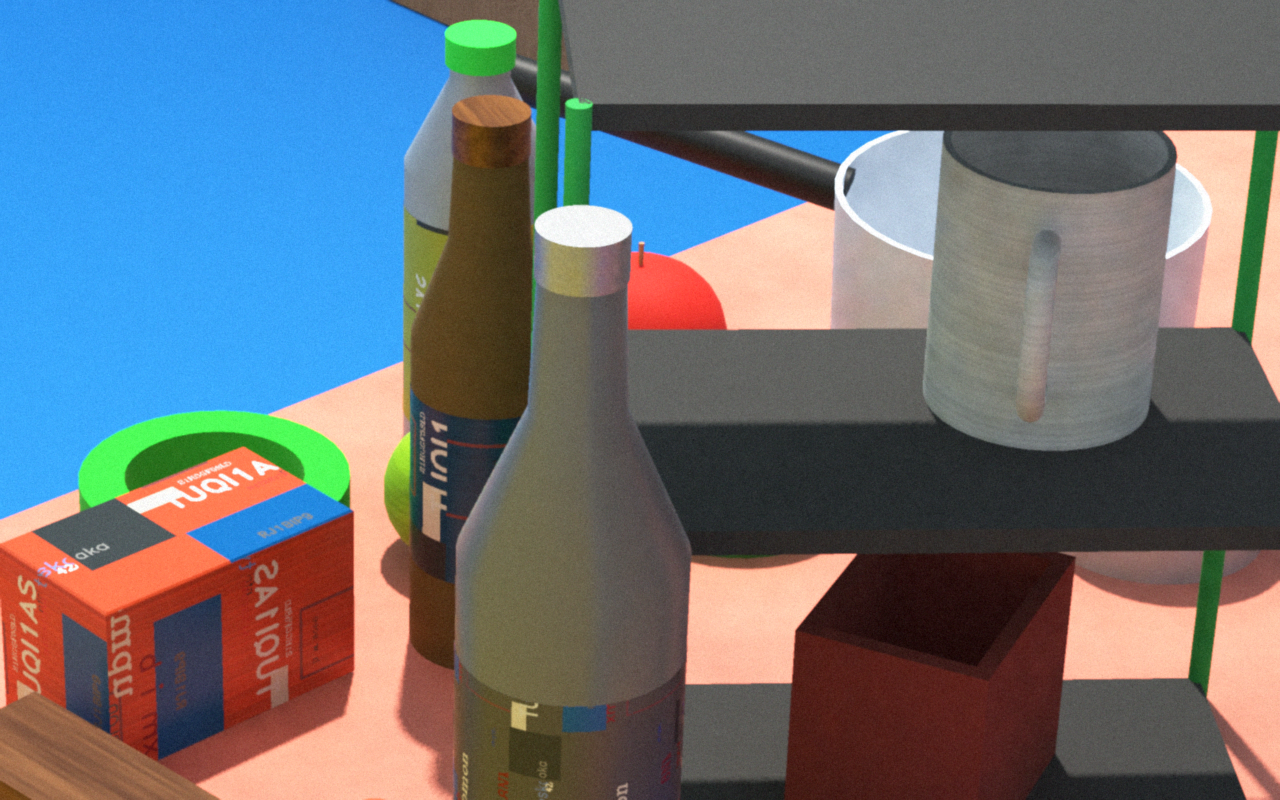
the bottle at <573, 560> depth estimate (m) = 1.14
the mug at <1048, 284> depth estimate (m) = 1.23
the bin at <924, 702> depth estimate (m) = 1.30
the box at <182, 603> depth estimate (m) = 1.37
the spot at pixel <541, 772> depth estimate (m) = 1.17
the spot at pixel <148, 171> depth estimate (m) = 3.34
viewer distance to the spot at pixel <161, 176> (m) = 3.33
